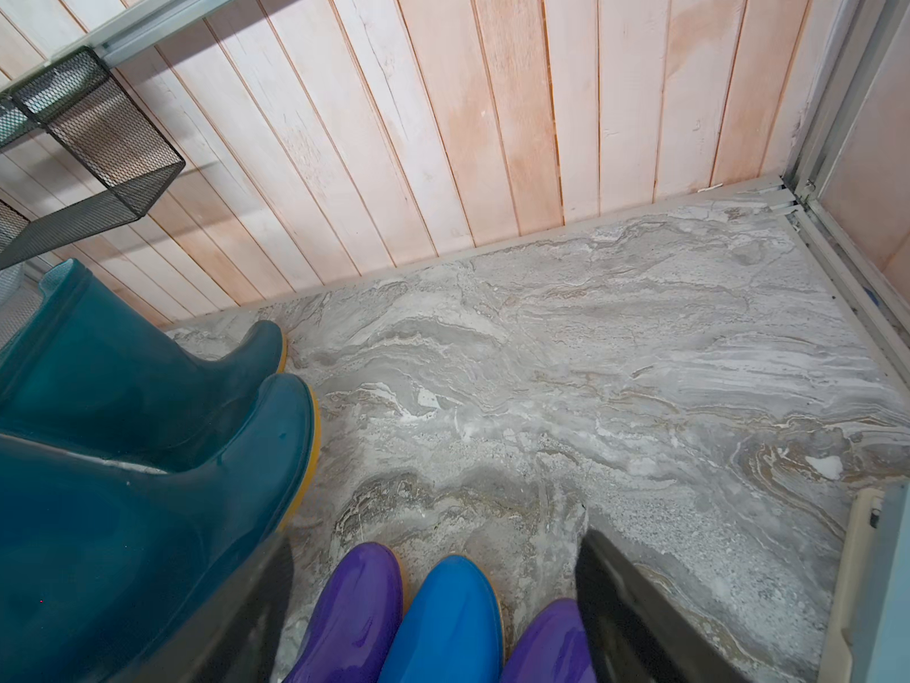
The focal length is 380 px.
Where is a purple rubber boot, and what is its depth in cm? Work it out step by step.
Location: (358, 610)
Endpoints: (315, 606), (393, 638)
Span in the image = √((393 - 315)² + (638 - 606)²) = 84 px
Real span ≈ 7.5 cm
Depth = focal length · real span / span in the image = 380 · 7.5 / 84 = 33.9 cm
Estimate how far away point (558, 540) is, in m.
0.340
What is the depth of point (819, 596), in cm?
26.7
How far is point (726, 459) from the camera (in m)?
0.327
